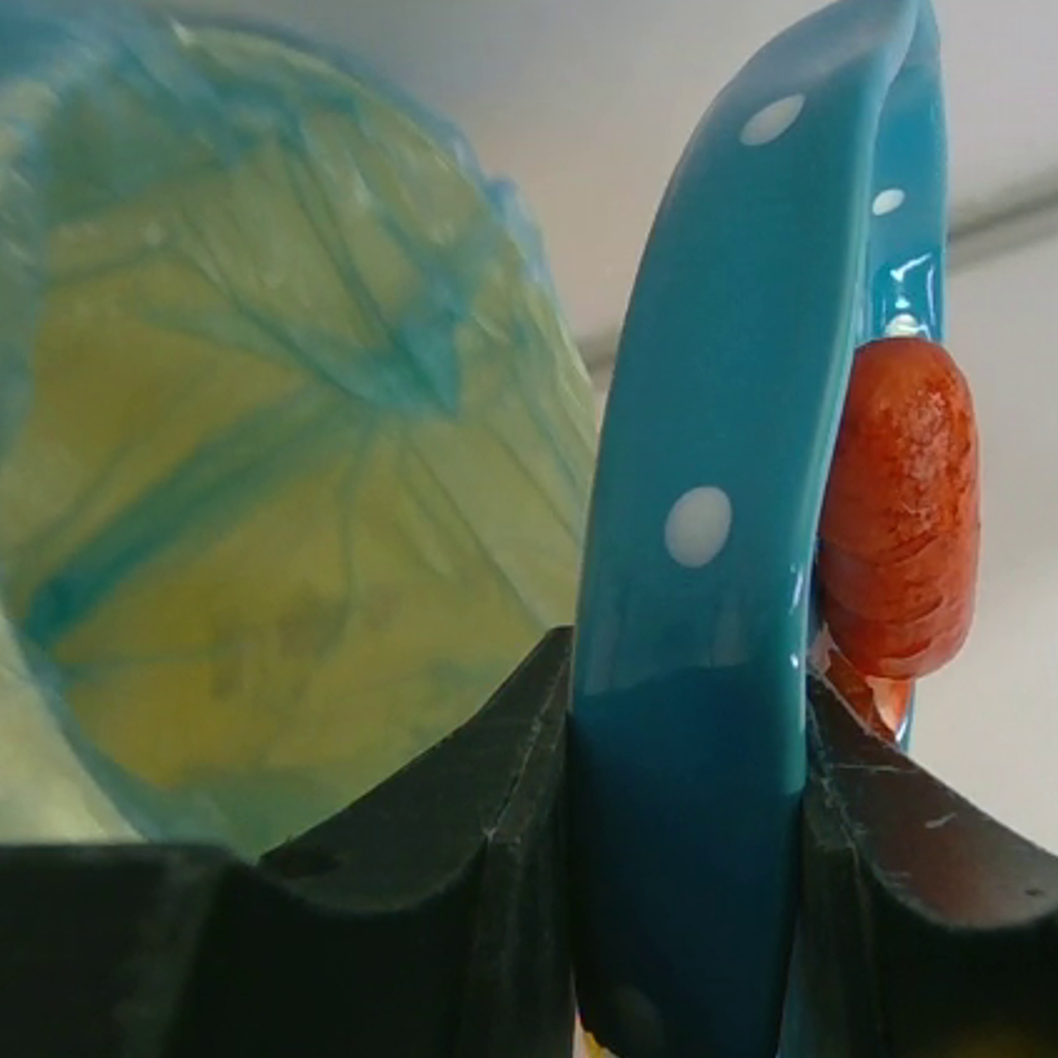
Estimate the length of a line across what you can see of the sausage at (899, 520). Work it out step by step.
Actual span ≈ 5.0 cm
Opposite edges: (889, 679), (912, 339)
Apparent span = sqrt((912 - 889)^2 + (679 - 339)^2) = 341 px
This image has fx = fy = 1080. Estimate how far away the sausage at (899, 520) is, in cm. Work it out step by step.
Depth = focal length * actual span / apparent span = 1080 * 5.0 / 341 = 15.8 cm
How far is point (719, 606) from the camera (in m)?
0.10
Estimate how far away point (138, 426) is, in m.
0.38
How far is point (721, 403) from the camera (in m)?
0.10
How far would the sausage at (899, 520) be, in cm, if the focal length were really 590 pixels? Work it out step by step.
Depth = focal length * actual span / apparent span = 590 * 5.0 / 341 = 8.7 cm
